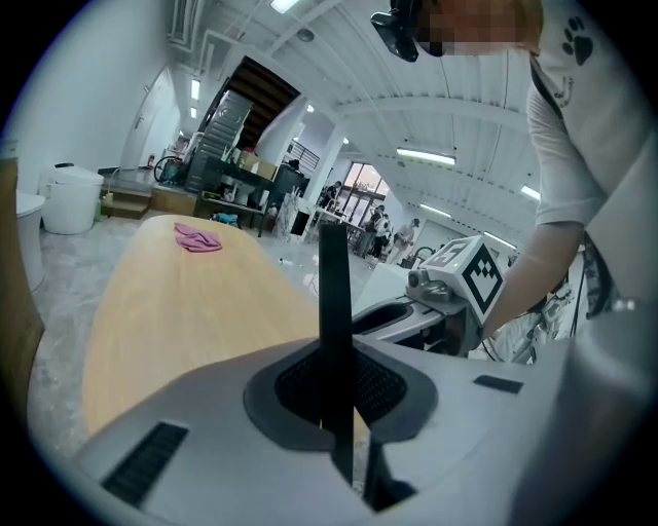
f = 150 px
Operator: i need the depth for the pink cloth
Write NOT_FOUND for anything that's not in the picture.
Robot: Roughly 0.43 m.
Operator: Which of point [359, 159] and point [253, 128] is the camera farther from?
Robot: Point [359, 159].
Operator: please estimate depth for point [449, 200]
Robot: Roughly 4.01 m.
